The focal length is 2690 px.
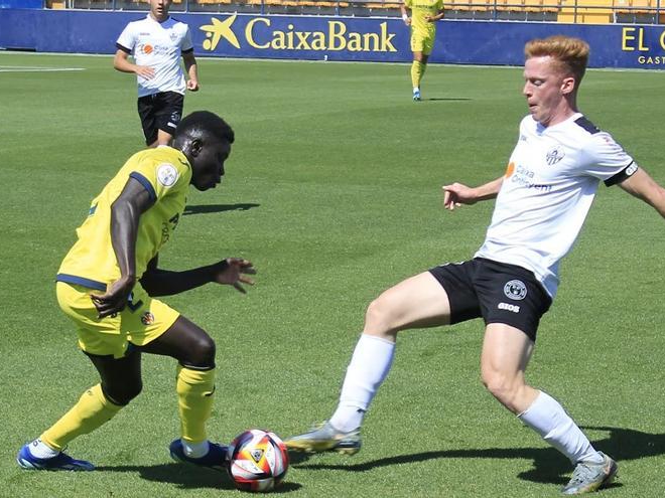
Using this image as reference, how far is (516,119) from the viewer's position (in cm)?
4427

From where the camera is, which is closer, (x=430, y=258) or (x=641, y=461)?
(x=641, y=461)

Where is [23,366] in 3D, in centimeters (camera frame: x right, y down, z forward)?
(-172, 66, 1498)

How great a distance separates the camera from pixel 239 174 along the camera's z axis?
31.2 m

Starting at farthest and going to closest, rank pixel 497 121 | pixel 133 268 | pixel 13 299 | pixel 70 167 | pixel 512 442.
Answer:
pixel 497 121, pixel 70 167, pixel 13 299, pixel 512 442, pixel 133 268

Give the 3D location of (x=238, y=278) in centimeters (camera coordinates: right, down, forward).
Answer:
(-40, 12, 1142)

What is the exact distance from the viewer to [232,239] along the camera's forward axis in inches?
913

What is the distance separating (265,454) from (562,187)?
1724 mm

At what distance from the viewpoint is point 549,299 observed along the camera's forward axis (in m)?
11.5

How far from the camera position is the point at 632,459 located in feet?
39.8

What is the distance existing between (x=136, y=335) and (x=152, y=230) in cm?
47

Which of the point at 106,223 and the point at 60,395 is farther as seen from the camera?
the point at 60,395

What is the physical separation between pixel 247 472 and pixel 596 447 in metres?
2.06

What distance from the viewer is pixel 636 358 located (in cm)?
1562

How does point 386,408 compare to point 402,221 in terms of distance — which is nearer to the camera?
point 386,408

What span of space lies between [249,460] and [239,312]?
665 cm

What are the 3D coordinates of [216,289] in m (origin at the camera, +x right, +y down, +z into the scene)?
(-0.83, 0.29, 19.25)

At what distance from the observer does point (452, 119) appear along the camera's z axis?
44070 mm

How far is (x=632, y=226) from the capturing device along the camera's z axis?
2481cm

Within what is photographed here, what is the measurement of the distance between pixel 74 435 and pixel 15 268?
9.09m

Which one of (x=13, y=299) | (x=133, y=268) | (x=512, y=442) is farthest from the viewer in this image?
(x=13, y=299)

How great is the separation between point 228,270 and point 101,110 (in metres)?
35.0

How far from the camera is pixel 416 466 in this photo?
1191 centimetres
